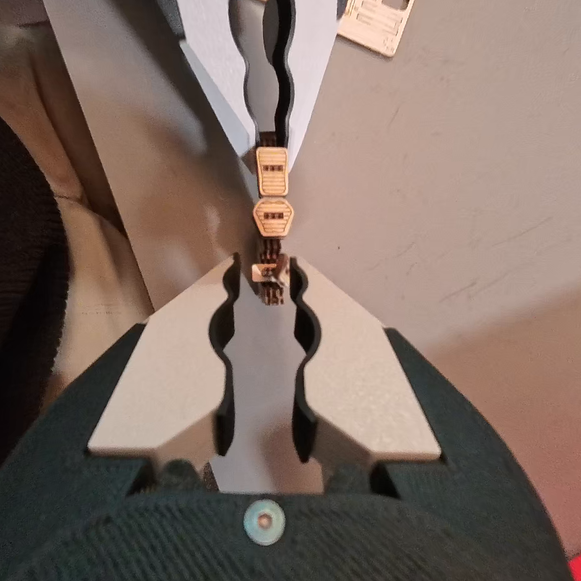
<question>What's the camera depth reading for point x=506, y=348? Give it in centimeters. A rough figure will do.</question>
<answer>22</answer>
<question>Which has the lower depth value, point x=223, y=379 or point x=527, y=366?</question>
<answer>point x=223, y=379</answer>
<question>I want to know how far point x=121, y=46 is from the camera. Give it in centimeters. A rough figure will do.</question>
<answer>19</answer>
